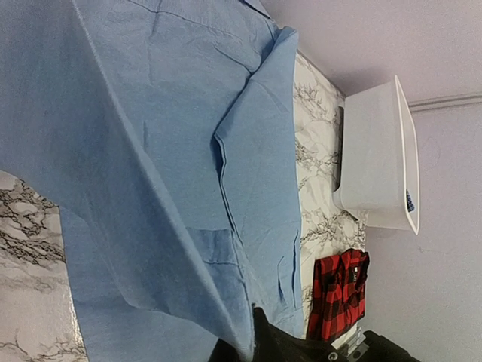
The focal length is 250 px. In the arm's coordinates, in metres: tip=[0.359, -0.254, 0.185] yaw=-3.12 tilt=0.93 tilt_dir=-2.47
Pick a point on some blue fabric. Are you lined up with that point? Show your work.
Blue fabric: at (174, 113)
Where the gripper would land, going straight down: (114, 254)
Error right in the picture: about 0.063 m
Error up in the picture: about 0.148 m
Picture right, in the arm's axes = (cos(yaw), sin(yaw)) = (cos(-3.12), sin(-3.12)) = (-1.000, -0.022)
Picture up, in the arm's axes = (-sin(yaw), cos(yaw)) = (0.022, -1.000)
Move = error right * picture right + error up * picture up = 0.063 * (-1.000, -0.022) + 0.148 * (0.022, -1.000) = (-0.060, -0.149) m
Goal = tip + move = (0.359, -0.254) + (-0.060, -0.149) = (0.299, -0.403) m
Length of the move = sqrt((-0.060)^2 + (-0.149)^2) = 0.161 m
Lined up (within 0.02 m)? 0.161 >= 0.02, so no
